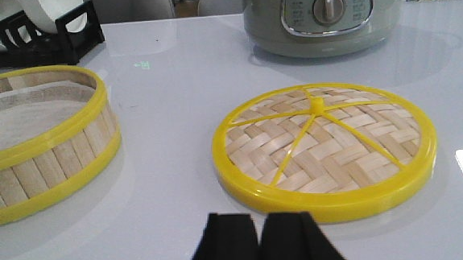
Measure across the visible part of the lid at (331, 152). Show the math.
True size: about 20.8 cm
Opposite edges: (212, 152), (436, 152)
Apparent size = 436 - 212 = 224 px
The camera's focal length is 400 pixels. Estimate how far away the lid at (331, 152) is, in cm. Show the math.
Depth = focal length * true size / apparent size = 400 * 20.8 / 224 = 37.1 cm
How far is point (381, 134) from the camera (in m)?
0.371
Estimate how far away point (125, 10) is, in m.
0.986
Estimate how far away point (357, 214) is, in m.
0.321
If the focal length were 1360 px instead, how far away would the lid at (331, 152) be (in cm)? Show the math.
Depth = focal length * true size / apparent size = 1360 * 20.8 / 224 = 126.3 cm
